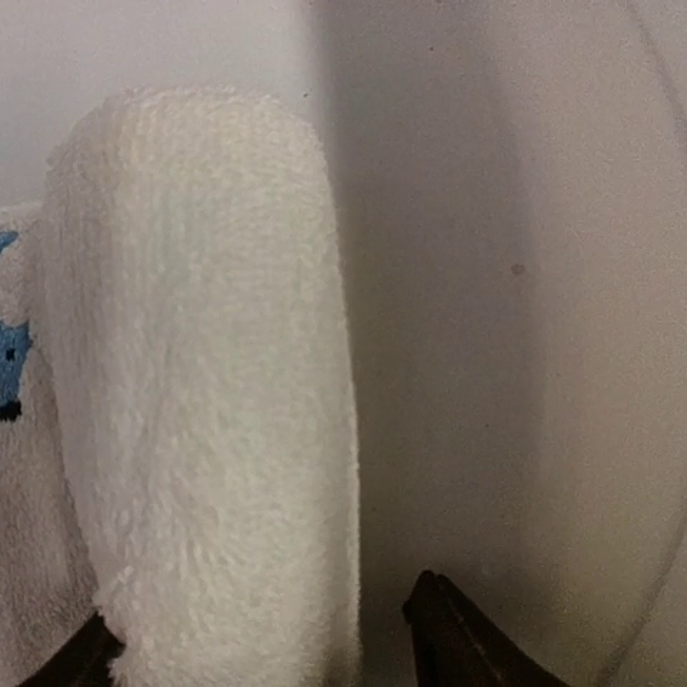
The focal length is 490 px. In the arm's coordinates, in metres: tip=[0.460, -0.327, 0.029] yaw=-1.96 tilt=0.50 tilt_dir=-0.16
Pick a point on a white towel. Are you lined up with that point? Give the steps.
White towel: at (189, 311)
Spot straight below the gripper: (285, 605)
Gap right in the image: about -0.009 m
Gap up in the image: about 0.058 m
Image right, in the arm's axes = (cos(yaw), sin(yaw)) = (cos(-1.96), sin(-1.96)) = (-0.379, -0.925)
Image up, in the arm's axes = (-sin(yaw), cos(yaw)) = (0.925, -0.379)
Move = gap right * image right + gap up * image up = -0.009 * (-0.379, -0.925) + 0.058 * (0.925, -0.379) = (0.057, -0.014) m
Goal = tip + move = (0.460, -0.327) + (0.057, -0.014) = (0.517, -0.341) m
Distance to move = sqrt(0.057^2 + (-0.014)^2) = 0.059 m
Lined up (within 0.02 m)? 0.059 >= 0.02, so no
